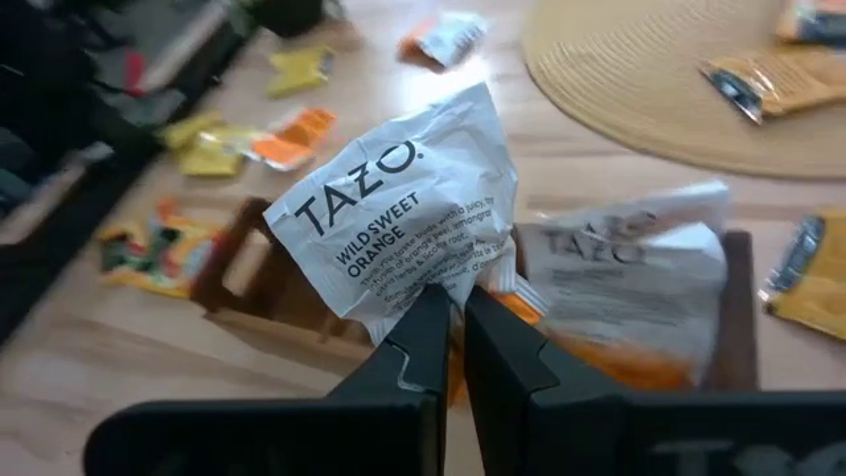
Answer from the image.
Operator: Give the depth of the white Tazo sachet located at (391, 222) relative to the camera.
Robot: I'd estimate 3.9 inches.
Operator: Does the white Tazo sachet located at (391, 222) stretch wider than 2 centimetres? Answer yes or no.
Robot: Yes.
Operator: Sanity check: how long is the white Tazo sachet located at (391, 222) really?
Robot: Maybe 2.3 inches.
